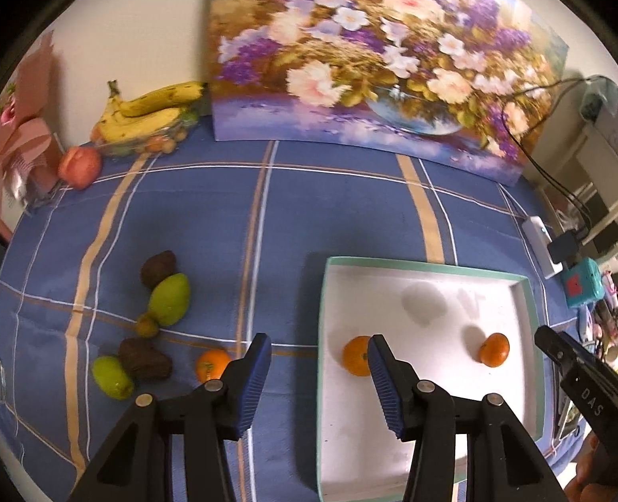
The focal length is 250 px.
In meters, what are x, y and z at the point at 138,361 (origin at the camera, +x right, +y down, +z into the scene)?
(-0.150, 0.091, 0.158)

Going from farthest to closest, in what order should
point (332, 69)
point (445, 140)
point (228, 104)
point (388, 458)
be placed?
point (445, 140) > point (228, 104) > point (332, 69) > point (388, 458)

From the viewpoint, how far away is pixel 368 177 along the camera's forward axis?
31.7cm

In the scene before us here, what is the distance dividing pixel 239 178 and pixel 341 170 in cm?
13.5

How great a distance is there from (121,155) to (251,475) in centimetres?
49.7

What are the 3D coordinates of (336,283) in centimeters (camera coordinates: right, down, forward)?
(2.6, 3.2, 23.6)

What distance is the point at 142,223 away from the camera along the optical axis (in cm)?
25.5

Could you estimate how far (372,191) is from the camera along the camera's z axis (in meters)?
0.303

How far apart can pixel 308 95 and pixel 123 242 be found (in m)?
0.311

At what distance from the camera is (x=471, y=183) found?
355 millimetres

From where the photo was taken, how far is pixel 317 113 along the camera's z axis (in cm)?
31.6

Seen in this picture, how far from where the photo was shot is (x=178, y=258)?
0.237 metres

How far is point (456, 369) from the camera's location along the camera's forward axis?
0.653ft

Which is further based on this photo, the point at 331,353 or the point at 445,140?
the point at 445,140

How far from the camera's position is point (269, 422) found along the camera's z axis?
0.169 metres

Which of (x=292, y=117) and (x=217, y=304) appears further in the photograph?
(x=292, y=117)

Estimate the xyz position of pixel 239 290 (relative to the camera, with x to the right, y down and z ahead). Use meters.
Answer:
(-0.067, 0.037, 0.226)

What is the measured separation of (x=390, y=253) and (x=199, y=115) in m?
0.400

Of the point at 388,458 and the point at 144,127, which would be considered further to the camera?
the point at 144,127

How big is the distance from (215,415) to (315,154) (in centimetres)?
33.6

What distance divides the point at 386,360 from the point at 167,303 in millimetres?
185

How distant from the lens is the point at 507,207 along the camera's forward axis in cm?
34.2

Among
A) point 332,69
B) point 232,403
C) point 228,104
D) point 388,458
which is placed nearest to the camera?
point 232,403
